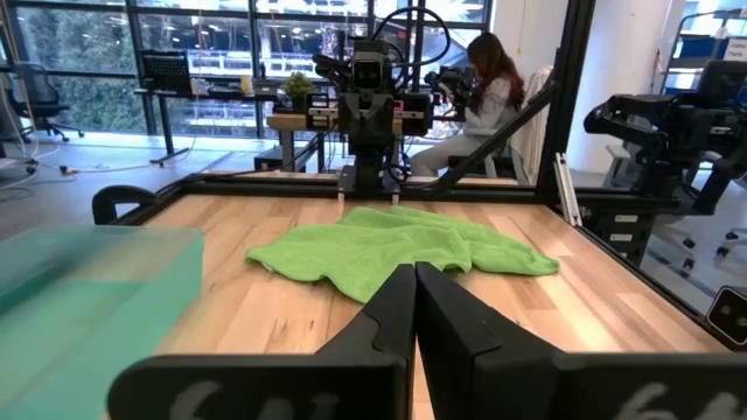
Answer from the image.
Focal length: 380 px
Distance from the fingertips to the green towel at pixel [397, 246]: 417 mm.
